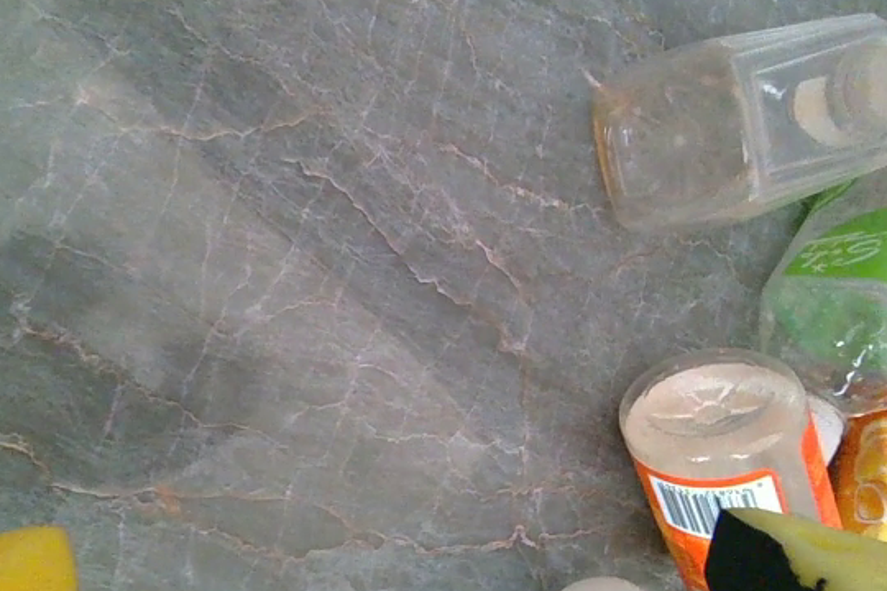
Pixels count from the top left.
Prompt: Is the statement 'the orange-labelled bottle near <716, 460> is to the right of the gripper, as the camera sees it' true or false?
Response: true

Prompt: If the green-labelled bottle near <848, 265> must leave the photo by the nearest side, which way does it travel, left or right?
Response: right

